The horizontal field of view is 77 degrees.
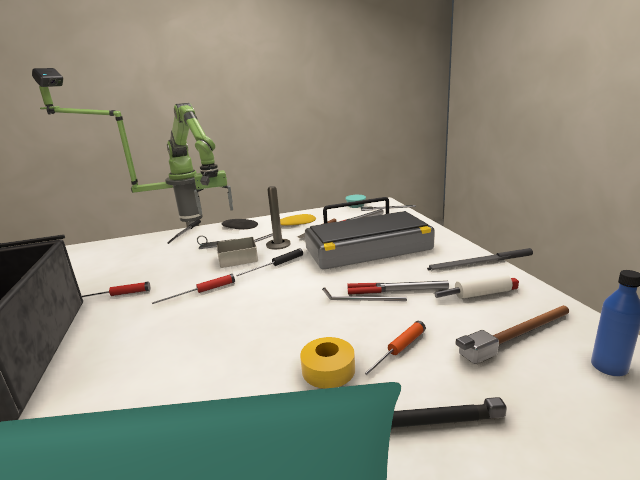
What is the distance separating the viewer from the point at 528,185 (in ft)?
8.351

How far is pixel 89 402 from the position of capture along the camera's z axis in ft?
2.813

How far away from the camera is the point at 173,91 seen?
9.476 feet

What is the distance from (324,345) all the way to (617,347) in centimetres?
59.1

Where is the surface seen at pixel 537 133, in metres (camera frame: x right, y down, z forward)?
(1.306, -0.640, 2.409)

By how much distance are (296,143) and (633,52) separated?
2160 millimetres

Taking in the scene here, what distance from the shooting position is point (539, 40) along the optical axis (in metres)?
2.287

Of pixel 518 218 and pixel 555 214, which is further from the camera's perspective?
pixel 518 218

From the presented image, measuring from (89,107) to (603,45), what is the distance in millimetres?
3084

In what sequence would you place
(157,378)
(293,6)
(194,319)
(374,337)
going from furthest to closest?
1. (293,6)
2. (194,319)
3. (374,337)
4. (157,378)

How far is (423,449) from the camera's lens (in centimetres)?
69.3

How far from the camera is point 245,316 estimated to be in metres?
1.137

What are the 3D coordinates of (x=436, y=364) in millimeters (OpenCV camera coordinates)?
(259, 277, 893)

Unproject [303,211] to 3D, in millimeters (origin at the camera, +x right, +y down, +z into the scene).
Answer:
(-84, -144, 2032)

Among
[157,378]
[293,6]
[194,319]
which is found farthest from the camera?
[293,6]

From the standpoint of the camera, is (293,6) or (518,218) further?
(293,6)

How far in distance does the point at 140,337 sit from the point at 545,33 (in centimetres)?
252.8

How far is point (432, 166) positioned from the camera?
3660mm

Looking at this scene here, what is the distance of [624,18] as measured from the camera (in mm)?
1823

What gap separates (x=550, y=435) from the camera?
70.1 cm

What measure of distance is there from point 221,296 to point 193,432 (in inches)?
35.25

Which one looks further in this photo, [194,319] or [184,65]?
[184,65]

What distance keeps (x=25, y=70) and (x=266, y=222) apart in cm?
207.8
